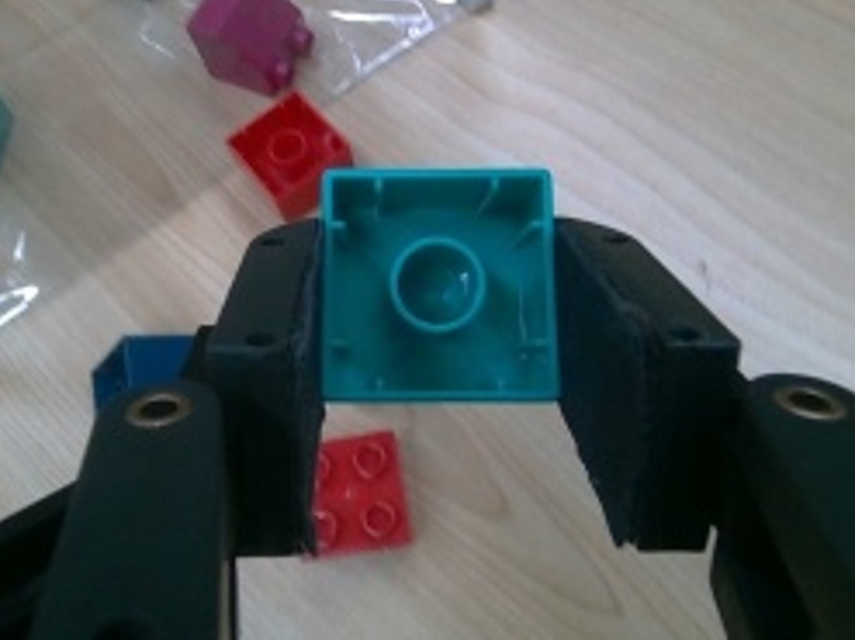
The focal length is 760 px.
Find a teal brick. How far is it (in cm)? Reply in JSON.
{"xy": [437, 285], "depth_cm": 10.9}
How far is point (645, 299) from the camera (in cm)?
8.0
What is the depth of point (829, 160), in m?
0.26
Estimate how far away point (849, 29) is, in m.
0.28
